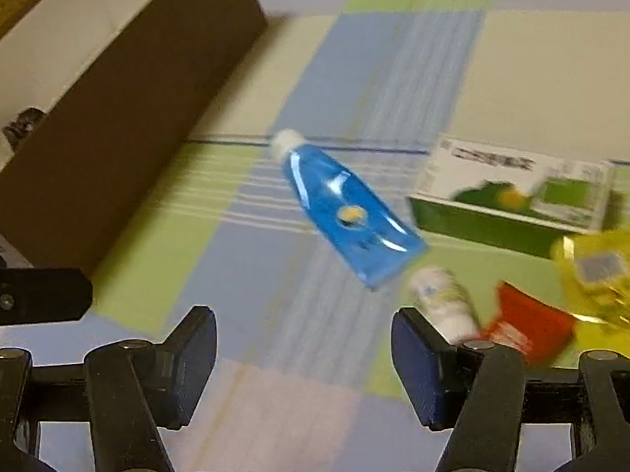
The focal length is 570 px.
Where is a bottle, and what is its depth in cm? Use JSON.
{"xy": [374, 243], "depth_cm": 33.3}
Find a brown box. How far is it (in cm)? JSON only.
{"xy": [131, 42], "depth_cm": 39.7}
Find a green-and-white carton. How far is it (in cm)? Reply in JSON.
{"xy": [479, 192], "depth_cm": 30.1}
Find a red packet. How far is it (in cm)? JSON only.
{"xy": [525, 325], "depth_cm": 24.7}
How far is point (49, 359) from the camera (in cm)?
35.3
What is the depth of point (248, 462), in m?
0.27
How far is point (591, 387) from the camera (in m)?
0.07
